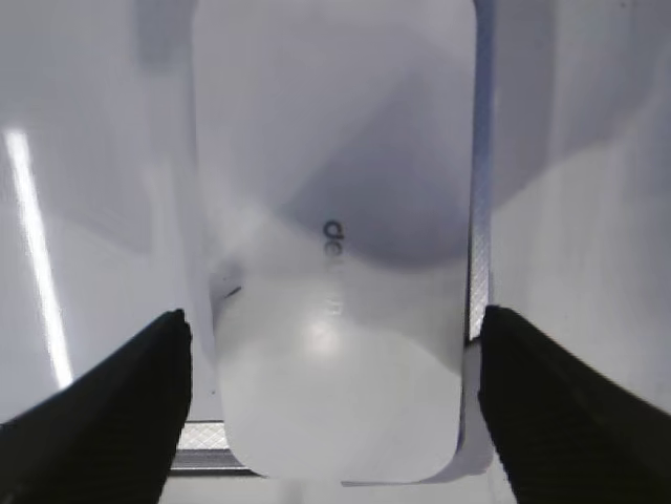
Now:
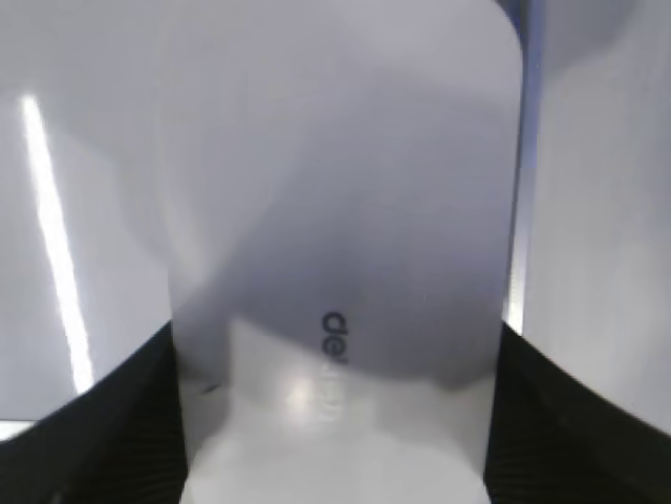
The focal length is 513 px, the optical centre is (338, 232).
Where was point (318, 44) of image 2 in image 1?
out of view
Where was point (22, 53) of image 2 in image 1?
out of view
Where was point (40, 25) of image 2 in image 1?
out of view
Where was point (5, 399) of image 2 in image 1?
out of view
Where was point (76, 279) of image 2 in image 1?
out of view
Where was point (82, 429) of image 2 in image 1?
on the gripper
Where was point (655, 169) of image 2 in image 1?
[628, 95]
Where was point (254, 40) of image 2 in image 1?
out of view
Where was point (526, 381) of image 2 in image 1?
on the gripper
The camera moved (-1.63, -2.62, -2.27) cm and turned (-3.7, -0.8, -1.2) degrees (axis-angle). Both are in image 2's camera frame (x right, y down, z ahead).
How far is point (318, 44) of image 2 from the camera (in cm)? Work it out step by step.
Match in image 1: out of view, so can't triangulate
Depth by eye ≈ 7.9 cm
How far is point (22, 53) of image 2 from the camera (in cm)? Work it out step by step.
Match in image 1: out of view, so can't triangulate
Depth by eye ≈ 15.7 cm
